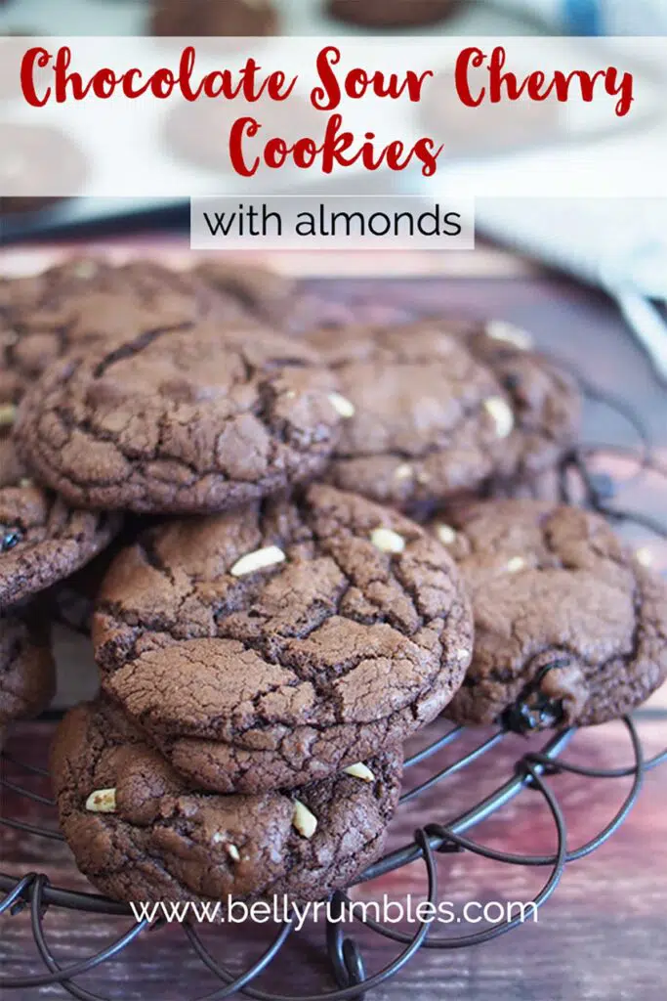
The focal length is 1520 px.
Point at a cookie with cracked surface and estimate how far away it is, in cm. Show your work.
Location: (282, 637)
Edges: (99, 662), (468, 611)
Size in the image = √((468 − 99)² + (662 − 611)²) = 373 px
Physical size ≈ 7.8 cm
Depth = focal length × physical size / size in the image = 1520 × 7.8 / 373 = 31.8 cm
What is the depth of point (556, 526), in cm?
38.1
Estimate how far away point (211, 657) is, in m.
0.31
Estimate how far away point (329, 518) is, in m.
0.35
